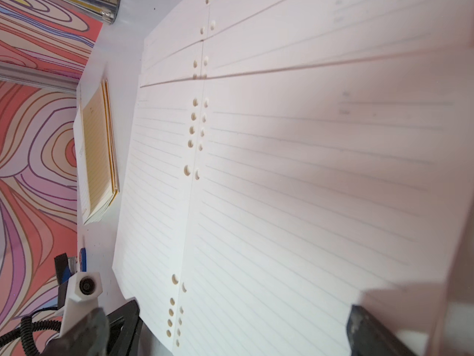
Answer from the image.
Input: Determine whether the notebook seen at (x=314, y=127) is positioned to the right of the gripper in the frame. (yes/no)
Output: yes
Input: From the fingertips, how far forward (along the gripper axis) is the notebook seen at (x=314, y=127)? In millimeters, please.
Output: 47 millimeters
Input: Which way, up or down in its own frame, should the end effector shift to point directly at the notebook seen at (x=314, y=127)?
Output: up
